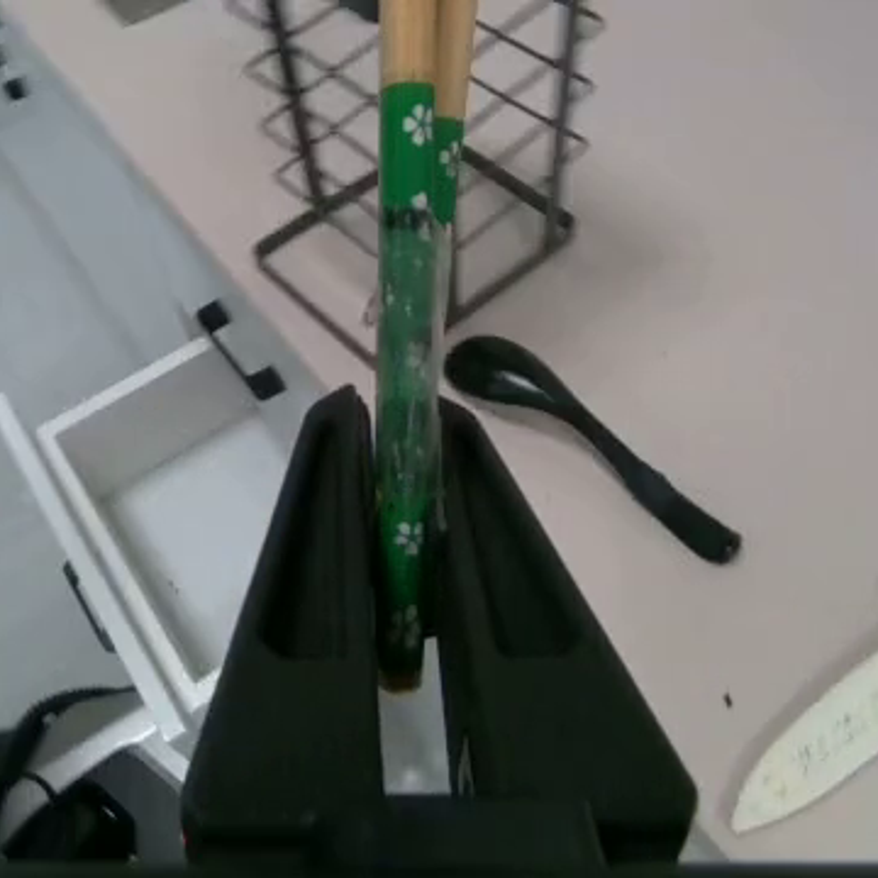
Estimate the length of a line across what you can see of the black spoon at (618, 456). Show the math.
Actual span ≈ 16.2 cm
Opposite edges: (457, 345), (740, 541)
Apparent span = √((740 - 457)² + (541 - 345)²) = 344 px
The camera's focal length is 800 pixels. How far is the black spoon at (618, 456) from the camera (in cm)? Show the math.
Depth = focal length · actual span / apparent span = 800 · 16.2 / 344 = 37.7 cm
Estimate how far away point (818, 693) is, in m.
0.326
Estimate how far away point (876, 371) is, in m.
0.405
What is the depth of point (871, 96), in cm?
51.4
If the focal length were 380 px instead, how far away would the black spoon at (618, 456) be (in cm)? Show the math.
Depth = focal length · actual span / apparent span = 380 · 16.2 / 344 = 17.9 cm
